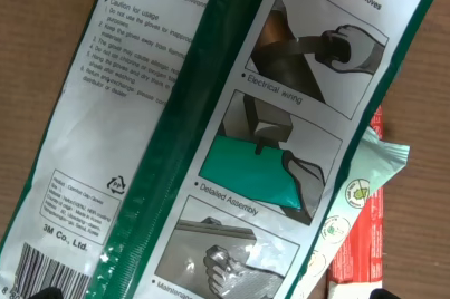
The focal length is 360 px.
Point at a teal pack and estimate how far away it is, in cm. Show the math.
Pixel: (245, 67)
Endpoints: (61, 90), (326, 215)
Size in the image = sqrt((326 - 61)^2 + (215 - 90)^2) = 293 px
Real size: about 12.9 cm
Distance = focal length * real size / size in the image = 360 * 12.9 / 293 = 15.8 cm
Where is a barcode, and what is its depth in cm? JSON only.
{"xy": [41, 273], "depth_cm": 16.5}
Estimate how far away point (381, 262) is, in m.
0.183
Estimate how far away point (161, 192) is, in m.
0.154
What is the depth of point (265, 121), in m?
0.145
